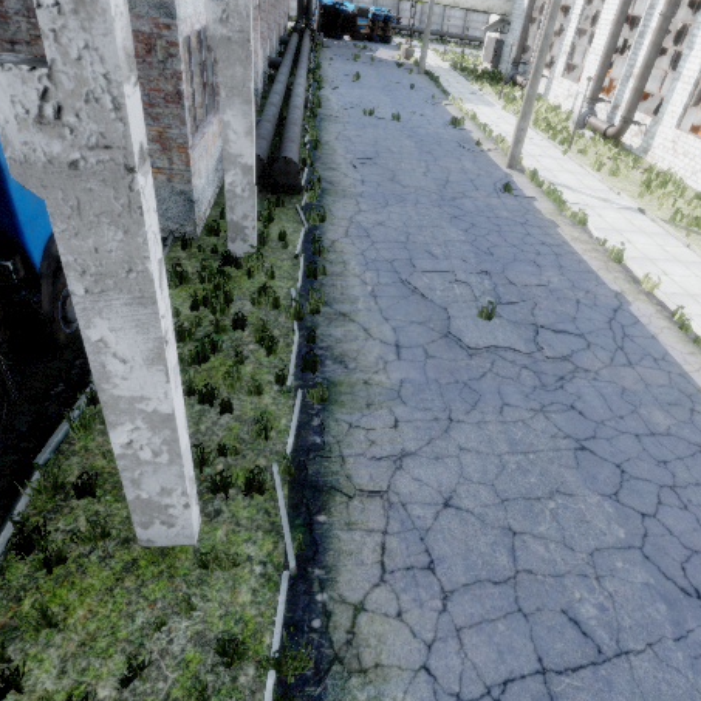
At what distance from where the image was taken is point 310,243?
40.3 feet

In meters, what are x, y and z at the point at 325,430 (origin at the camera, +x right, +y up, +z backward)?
(-0.33, -1.17, -7.43)

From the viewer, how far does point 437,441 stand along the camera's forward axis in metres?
7.48

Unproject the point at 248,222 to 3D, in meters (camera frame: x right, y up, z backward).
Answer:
(-2.17, 2.82, -10.92)

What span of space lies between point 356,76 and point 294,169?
22.0 meters

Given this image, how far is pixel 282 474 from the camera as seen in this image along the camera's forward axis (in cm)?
674

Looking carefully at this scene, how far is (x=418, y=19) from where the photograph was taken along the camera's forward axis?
60.2 meters

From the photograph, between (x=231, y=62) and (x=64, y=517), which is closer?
(x=64, y=517)

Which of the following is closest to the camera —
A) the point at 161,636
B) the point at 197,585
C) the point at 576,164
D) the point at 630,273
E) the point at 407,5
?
the point at 161,636

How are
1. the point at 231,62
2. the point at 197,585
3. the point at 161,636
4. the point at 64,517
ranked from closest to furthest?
the point at 161,636 < the point at 197,585 < the point at 64,517 < the point at 231,62

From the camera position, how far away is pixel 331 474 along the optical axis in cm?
683

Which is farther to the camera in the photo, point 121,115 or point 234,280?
point 234,280

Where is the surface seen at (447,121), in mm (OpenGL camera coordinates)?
(5147, 11986, -24942)

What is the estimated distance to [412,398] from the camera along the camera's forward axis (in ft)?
26.9

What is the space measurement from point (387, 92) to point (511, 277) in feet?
73.9

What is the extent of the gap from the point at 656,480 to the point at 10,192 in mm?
9645

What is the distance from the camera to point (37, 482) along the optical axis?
6187mm

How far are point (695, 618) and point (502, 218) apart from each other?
11856mm

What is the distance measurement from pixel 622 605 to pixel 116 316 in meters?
6.20

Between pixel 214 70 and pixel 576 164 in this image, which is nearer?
pixel 214 70

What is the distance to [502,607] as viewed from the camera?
5595 mm

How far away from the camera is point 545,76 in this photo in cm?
3391

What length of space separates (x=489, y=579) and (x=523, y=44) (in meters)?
41.8
